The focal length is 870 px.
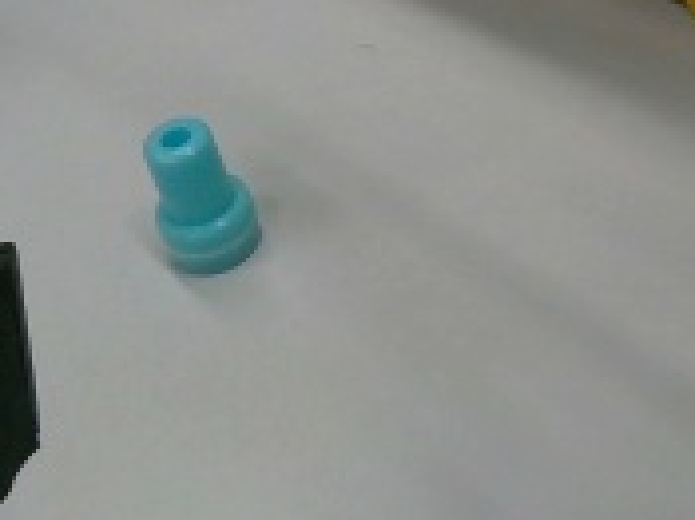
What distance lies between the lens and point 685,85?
0.24 m

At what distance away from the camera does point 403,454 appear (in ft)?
0.60

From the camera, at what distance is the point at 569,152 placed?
0.23 metres

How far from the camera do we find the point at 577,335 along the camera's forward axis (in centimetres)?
19.5

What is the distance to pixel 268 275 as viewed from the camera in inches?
8.78

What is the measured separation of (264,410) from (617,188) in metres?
0.11

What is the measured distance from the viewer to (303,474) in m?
0.18

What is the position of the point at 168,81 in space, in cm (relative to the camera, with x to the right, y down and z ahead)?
(-6.0, -6.1, 29.0)

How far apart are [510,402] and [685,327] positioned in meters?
0.04

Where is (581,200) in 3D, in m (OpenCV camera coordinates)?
(0.061, -0.016, 0.222)

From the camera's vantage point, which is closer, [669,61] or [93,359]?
[93,359]

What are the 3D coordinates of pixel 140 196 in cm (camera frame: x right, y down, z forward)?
(-6.0, -1.9, 25.2)

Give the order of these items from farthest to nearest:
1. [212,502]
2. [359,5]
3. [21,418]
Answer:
1. [359,5]
2. [212,502]
3. [21,418]

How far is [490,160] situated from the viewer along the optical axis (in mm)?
238

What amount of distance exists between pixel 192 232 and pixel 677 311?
11.8cm

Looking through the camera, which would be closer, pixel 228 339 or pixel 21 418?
pixel 21 418

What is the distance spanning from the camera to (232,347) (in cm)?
21.0

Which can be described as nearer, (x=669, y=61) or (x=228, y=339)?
(x=228, y=339)

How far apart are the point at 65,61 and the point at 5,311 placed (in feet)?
0.81

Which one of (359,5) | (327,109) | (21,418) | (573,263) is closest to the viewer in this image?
(21,418)

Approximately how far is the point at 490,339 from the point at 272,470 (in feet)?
0.19

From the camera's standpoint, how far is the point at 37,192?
262 millimetres

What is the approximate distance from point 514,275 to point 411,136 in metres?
0.06
